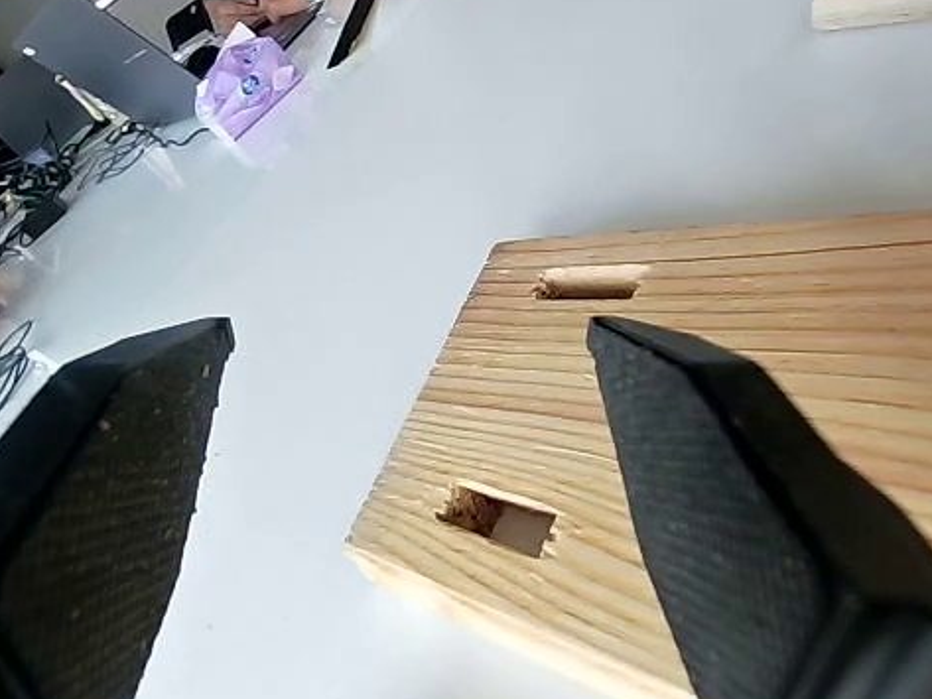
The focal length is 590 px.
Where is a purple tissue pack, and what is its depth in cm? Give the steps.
Pixel: (251, 75)
Endpoints: (202, 122), (279, 45)
Size in the image = sqrt((279 - 202)**2 + (122 - 45)**2) = 109 px
Real size ~ 12.5 cm
Distance = focal length * real size / size in the image = 590 * 12.5 / 109 = 67.7 cm
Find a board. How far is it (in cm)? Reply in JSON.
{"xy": [869, 314], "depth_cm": 14.9}
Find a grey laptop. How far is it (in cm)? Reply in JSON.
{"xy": [81, 42], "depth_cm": 81.4}
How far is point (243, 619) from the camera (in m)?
0.227
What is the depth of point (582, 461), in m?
0.165
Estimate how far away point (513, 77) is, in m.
0.400
